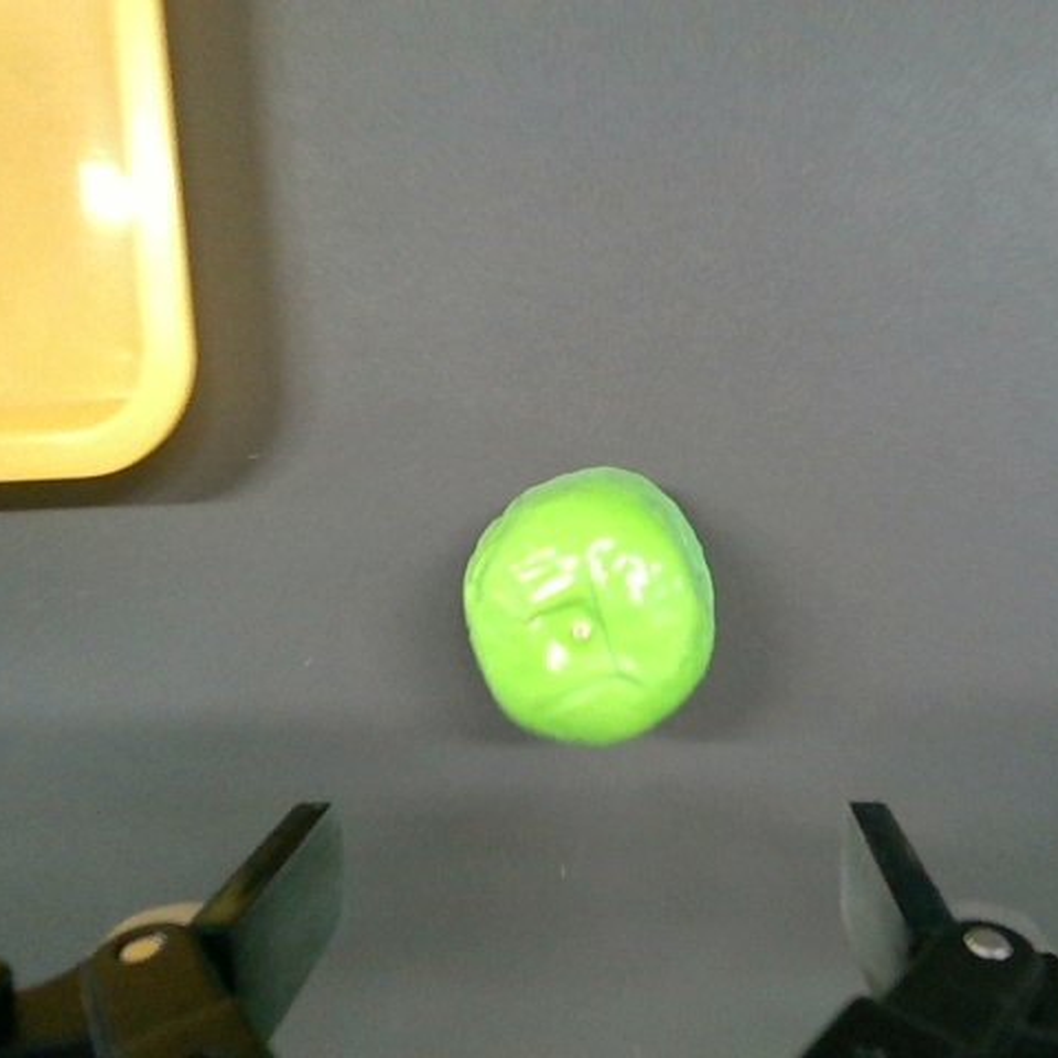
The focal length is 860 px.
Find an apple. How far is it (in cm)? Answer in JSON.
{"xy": [589, 602], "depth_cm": 21.4}
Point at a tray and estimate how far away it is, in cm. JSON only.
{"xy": [54, 419], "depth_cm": 26.8}
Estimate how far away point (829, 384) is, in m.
0.272
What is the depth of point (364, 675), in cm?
28.5
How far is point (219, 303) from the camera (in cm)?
27.2
